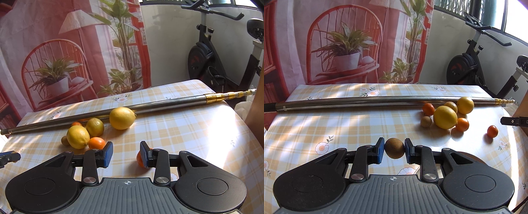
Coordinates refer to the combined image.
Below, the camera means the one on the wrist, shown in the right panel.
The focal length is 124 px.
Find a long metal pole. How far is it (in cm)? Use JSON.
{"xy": [363, 100], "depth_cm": 31.3}
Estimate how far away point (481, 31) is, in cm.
75.6
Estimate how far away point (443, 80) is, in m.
1.547
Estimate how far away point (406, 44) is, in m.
0.767
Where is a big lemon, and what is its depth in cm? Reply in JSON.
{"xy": [445, 117], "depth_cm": 26.9}
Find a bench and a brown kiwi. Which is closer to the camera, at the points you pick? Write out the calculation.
Bench: pixel (346, 121), depth ≈ 28.0 cm
Brown kiwi: pixel (394, 148), depth ≈ 13.3 cm
Depths: 13.3 < 28.0
Closer: brown kiwi
